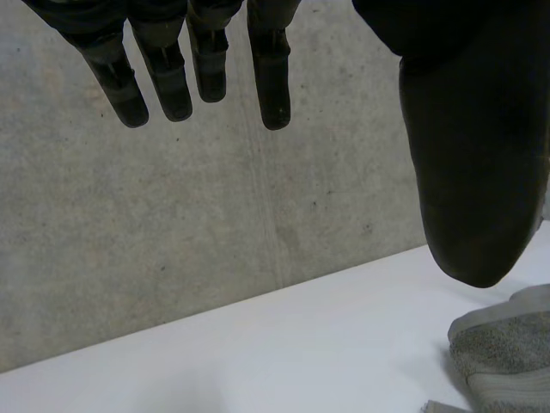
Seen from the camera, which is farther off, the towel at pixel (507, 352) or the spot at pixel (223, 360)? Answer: spot at pixel (223, 360)
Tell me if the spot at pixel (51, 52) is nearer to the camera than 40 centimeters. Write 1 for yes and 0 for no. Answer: 0
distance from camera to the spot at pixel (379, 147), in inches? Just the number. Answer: 28.1
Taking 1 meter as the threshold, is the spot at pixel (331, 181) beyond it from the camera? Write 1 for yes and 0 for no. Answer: 0
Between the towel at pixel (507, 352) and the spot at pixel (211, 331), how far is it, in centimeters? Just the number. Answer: 41.3
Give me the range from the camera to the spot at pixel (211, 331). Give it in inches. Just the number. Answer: 22.1
